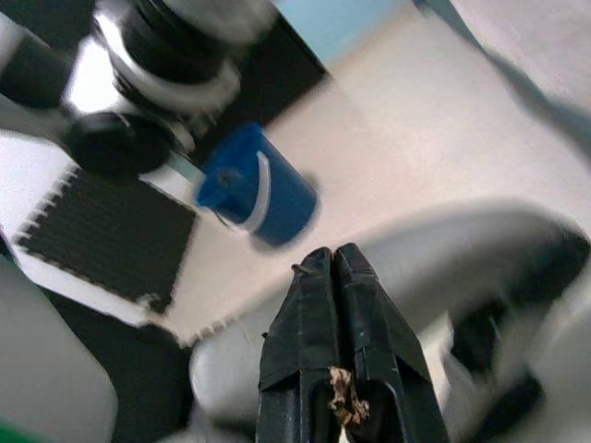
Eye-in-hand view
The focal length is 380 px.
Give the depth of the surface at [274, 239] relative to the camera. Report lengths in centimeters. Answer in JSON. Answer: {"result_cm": 101.5}
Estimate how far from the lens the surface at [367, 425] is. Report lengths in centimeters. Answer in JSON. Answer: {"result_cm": 6.1}
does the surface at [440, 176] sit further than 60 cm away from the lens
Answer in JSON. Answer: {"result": true}
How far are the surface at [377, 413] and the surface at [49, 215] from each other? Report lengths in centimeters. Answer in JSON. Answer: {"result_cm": 129.4}
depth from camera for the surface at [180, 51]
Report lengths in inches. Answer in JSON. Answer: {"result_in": 7.8}
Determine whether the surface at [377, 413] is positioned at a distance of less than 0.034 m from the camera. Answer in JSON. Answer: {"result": false}
